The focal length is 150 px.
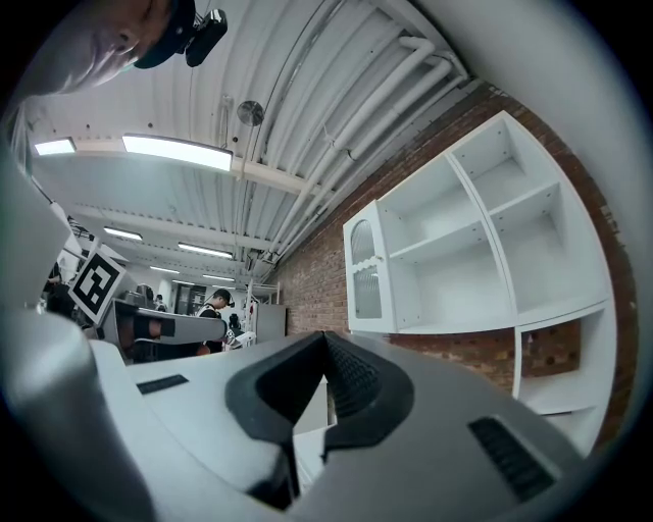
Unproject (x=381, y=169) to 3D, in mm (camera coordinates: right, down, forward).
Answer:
(467, -765, 1186)

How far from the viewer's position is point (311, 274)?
2.023 metres

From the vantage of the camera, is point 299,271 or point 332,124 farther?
point 299,271

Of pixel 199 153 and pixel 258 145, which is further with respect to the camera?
pixel 258 145

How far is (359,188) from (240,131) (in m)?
1.296

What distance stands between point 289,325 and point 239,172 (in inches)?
90.92

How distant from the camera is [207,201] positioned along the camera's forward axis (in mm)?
1972

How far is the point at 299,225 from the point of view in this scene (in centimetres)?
202.3

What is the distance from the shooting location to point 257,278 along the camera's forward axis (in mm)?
4496

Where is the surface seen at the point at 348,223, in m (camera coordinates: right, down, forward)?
(0.134, -0.216, 0.942)

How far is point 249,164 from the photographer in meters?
1.421

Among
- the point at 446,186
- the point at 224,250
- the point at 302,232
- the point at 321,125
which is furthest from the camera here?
the point at 224,250

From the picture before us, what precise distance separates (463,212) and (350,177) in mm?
1017

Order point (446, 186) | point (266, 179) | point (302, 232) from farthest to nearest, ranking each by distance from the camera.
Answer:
point (302, 232)
point (266, 179)
point (446, 186)

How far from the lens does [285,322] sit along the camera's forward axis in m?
2.520

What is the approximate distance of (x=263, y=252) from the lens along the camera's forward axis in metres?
3.485

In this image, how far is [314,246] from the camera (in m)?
2.095

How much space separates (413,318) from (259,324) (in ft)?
7.779

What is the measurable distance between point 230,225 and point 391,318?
3102 millimetres

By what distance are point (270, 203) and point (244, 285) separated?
3.196 m

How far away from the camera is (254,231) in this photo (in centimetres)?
291.3

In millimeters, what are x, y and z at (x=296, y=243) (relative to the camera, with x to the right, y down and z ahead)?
(-535, -269, 2672)
